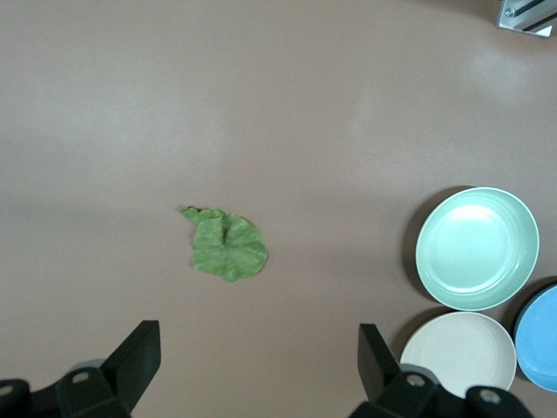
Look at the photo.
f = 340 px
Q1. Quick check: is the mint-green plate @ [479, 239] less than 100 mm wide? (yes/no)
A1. No.

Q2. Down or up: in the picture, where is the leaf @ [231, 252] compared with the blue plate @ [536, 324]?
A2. Up.

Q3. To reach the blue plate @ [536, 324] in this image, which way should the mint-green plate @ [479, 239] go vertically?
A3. Down.

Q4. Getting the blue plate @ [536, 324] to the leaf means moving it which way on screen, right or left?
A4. Left.

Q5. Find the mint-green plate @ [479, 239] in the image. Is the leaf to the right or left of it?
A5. Left.

